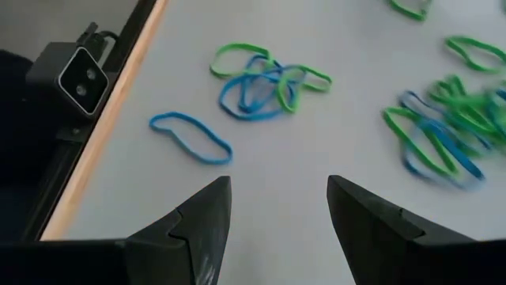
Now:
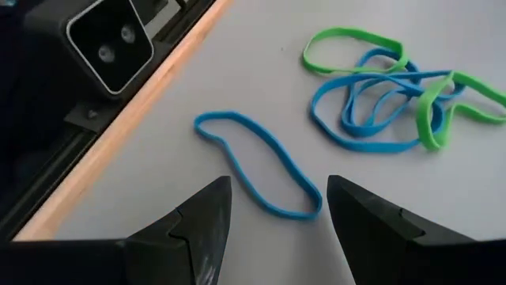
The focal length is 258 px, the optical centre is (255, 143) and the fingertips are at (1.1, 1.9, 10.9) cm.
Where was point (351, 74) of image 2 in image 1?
[242, 75]
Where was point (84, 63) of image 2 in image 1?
[71, 99]
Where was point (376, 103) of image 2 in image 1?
[259, 89]
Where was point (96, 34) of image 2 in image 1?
[73, 79]
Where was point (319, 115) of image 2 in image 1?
[226, 103]
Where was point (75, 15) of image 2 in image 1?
[62, 70]
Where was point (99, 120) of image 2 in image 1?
[81, 134]
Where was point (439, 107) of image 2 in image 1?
[291, 88]
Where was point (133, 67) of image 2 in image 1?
[98, 94]
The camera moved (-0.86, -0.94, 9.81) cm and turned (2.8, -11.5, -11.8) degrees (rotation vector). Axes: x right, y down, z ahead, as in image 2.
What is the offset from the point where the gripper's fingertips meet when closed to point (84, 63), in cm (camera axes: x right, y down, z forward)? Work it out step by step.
Match in image 1: (71, 99)
Lens distortion: small
Without the rotation = (71, 99) rotated by (-2.8, 11.5, 11.8) degrees = (151, 88)
Disparity in x = 151 - 84 = 67 px
Pixels from centre = 151 - 255 = -104 px
Depth = (focal length * move right - pixels from centre * move ahead) / disparity = (258 * (-0.86) - (-104) * 9.81) / 67 = (-221.88 - (-1020.24)) / 67 = 798.36 / 67 = 11.9 cm
Right of the camera = (x - centre x) * depth / focal length = (84 - 255) * 11.9 / 258 = -7.9 cm
Down from the camera = (y - centre y) * depth / focal length = (63 - 143) * 11.9 / 258 = -3.7 cm
From the fingertips = (right, down, depth) - fingertips = (-7.9, -3.7, 11.9) - (1.1, 1.9, 10.9) = (-9.0, -5.6, 1.0) cm
Would closing now pinch that exact spot? no
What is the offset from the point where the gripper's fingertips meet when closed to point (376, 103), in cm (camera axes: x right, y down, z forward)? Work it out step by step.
Match in image 1: (259, 89)
Lens distortion: small
Without the rotation = (259, 89) rotated by (-2.8, 11.5, 11.8) degrees = (321, 108)
Disparity in x = 321 - 376 = -55 px
Pixels from centre = 321 - 255 = 66 px
Depth = (focal length * move right - pixels from centre * move ahead) / disparity = (258 * (-0.86) - 66 * 9.81) / (-55) = (-221.88 - 647.46) / (-55) = -869.34 / (-55) = 15.8 cm
Right of the camera = (x - centre x) * depth / focal length = (376 - 255) * 15.8 / 258 = 7.4 cm
Down from the camera = (y - centre y) * depth / focal length = (103 - 143) * 15.8 / 258 = -2.4 cm
From the fingertips = (right, down, depth) - fingertips = (7.4, -2.4, 15.8) - (1.1, 1.9, 10.9) = (6.3, -4.3, 4.9) cm
Would closing now pinch that exact spot? no
